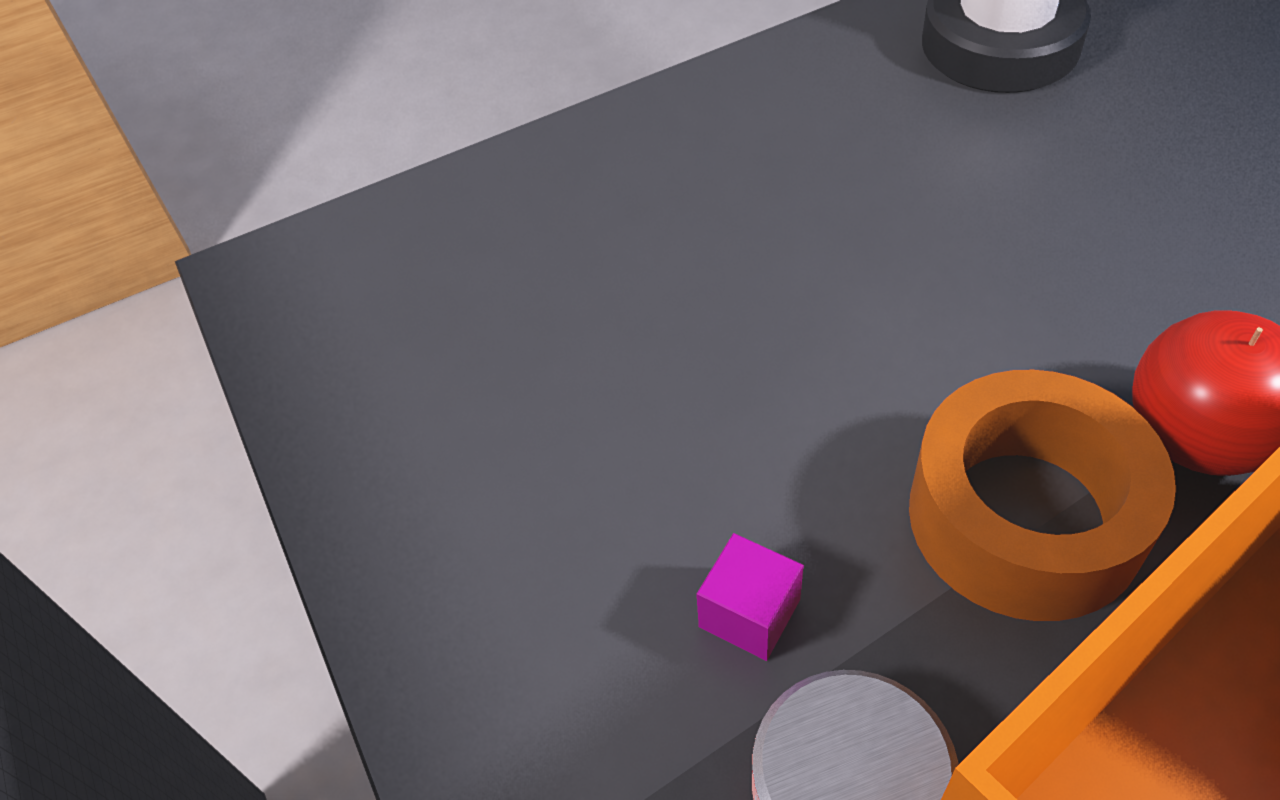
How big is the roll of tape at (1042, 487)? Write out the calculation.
True span ~ 12.3 cm
Opposite edges: (1001, 613), (1079, 378)
Span in the image = sqrt((1079 - 1001)**2 + (613 - 378)**2) = 248 px
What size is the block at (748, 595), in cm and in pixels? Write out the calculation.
True span ~ 4.8 cm
Opposite edges: (726, 640), (771, 550)
Span in the image = sqrt((771 - 726)**2 + (640 - 550)**2) = 101 px
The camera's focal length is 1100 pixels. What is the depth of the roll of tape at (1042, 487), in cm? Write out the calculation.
Distance = focal length * true span / span in the image = 1100 * 12.3 / 248 = 54.6 cm
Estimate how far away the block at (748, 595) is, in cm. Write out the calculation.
Distance = focal length * true span / span in the image = 1100 * 4.8 / 101 = 52.3 cm
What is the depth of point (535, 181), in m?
0.739
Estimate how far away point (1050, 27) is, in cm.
74.2
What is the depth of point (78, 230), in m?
1.694
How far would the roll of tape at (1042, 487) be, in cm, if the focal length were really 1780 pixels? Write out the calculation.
Distance = focal length * true span / span in the image = 1780 * 12.3 / 248 = 88.3 cm
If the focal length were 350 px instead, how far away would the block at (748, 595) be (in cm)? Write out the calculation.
Distance = focal length * true span / span in the image = 350 * 4.8 / 101 = 16.6 cm
